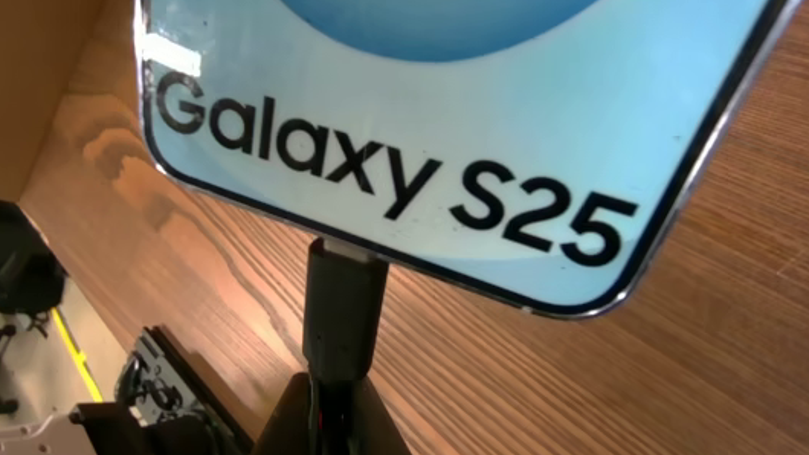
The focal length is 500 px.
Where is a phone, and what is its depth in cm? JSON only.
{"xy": [457, 101], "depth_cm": 5.3}
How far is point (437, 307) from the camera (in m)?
0.386
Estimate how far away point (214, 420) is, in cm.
46.3
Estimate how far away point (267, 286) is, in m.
0.482
